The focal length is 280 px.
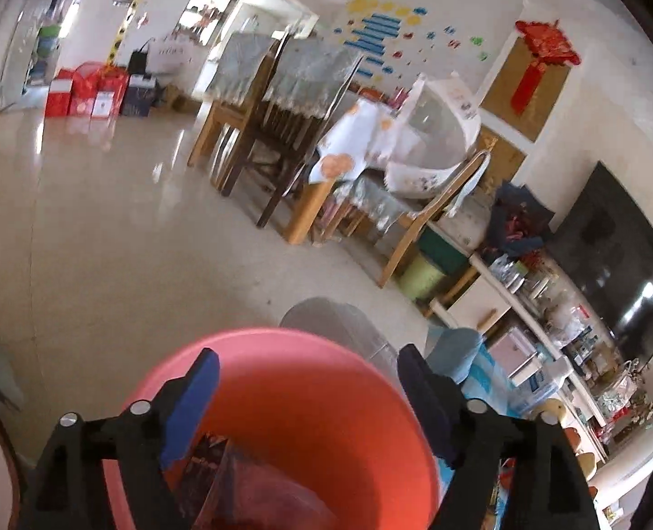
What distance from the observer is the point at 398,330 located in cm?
126.9

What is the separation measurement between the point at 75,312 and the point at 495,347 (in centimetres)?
174.8

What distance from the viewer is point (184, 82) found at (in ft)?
7.205

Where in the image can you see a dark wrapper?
(239, 493)

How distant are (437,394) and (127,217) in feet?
4.027

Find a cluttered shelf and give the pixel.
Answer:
(562, 325)

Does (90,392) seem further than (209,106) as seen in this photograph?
No

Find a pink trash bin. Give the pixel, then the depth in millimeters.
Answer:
(312,417), 224 millimeters

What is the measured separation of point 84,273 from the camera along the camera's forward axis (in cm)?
63.2

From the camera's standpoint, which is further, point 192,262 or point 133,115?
point 133,115

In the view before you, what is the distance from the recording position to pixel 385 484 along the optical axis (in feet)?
0.569

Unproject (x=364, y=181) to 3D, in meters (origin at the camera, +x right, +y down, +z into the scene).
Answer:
(0.194, -0.420, 1.345)

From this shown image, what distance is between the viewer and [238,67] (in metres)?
1.099

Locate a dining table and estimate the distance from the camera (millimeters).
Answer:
(344,142), 1081 millimeters

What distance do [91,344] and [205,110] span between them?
9.981 ft

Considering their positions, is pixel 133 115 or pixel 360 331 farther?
pixel 133 115

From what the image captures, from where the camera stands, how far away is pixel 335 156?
112.1 centimetres

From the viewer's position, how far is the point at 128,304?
0.663 m

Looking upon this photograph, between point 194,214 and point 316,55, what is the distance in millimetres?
900

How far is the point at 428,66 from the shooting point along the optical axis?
1501 mm

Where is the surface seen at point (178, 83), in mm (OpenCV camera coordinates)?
(-1503, -1947, 2147)
